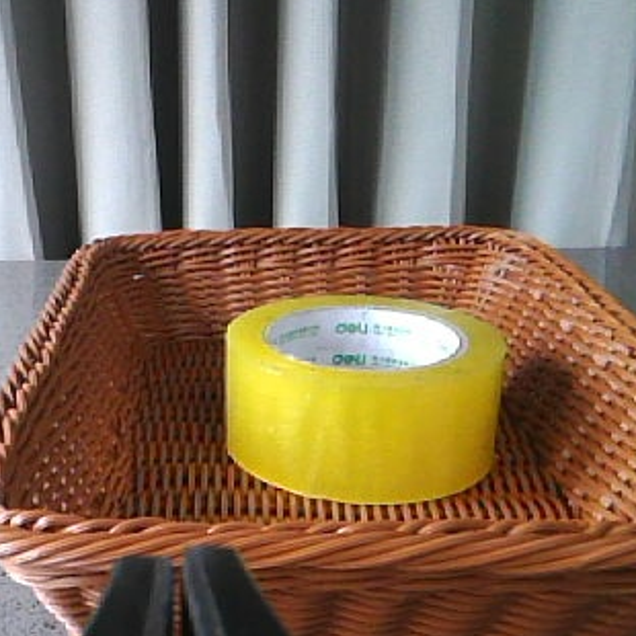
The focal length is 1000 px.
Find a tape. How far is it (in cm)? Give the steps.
Location: (362, 396)
Opposite edges: (226, 400), (499, 400)
Span in pixels = 499 - 226 = 273 px
True span: about 10.5 cm
Distance from the camera = focal length * true span / span in pixels = 1000 * 10.5 / 273 = 38.5 cm
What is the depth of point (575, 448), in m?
0.396
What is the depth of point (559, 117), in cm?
74.1
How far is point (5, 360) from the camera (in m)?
0.568
